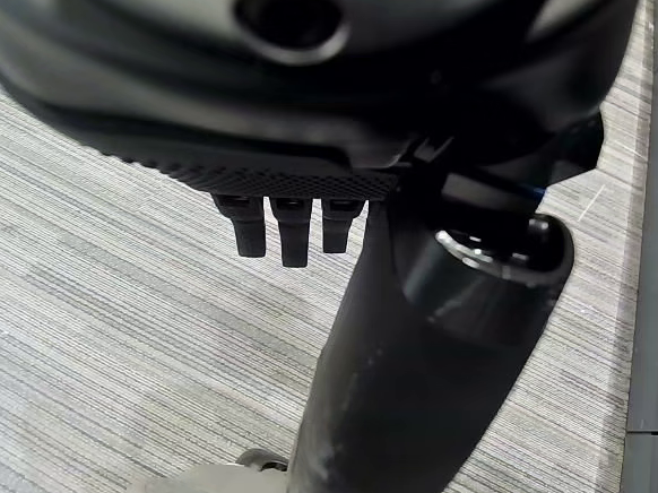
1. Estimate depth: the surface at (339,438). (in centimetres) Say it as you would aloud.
nine centimetres
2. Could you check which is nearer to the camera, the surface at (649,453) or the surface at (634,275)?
the surface at (649,453)
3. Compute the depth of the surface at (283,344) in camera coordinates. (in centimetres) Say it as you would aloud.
fifty-five centimetres
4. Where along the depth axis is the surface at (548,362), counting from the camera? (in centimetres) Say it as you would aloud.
fifty-eight centimetres
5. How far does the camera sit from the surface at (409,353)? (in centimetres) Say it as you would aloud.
eight centimetres
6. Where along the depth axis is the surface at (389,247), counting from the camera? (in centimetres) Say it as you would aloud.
eight centimetres
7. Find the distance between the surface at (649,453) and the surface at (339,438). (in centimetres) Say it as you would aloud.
seventy centimetres
